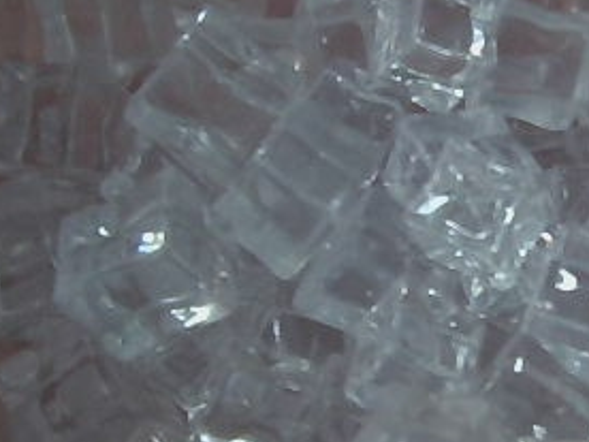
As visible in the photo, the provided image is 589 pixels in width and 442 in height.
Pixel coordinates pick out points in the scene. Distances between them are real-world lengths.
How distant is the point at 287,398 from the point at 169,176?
0.047 metres

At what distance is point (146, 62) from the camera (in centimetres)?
21.0

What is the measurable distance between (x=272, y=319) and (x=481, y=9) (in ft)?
0.261

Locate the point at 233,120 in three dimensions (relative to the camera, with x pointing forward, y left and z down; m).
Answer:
(0.195, 0.011, -0.019)

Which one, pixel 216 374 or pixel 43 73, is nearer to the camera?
pixel 216 374

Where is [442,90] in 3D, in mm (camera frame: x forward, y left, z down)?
(201, -30, -27)

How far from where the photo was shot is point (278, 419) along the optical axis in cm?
17.4

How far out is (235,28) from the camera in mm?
202

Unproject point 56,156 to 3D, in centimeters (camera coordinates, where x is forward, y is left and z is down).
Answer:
(20.0, 4.5, -1.2)

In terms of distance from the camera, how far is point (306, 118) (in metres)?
0.191

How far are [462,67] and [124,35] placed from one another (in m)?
0.069

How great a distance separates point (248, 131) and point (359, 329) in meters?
0.045

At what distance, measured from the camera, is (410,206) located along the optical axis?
18.5cm

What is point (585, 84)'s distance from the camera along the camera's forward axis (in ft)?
0.673

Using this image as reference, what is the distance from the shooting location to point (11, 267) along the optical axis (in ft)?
0.583

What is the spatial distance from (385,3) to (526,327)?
0.080m

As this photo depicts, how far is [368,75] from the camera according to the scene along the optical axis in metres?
0.205

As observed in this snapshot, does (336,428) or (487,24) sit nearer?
(336,428)

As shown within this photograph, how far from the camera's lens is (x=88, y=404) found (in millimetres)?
172

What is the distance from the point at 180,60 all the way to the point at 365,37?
0.134ft

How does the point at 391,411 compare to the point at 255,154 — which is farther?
the point at 255,154
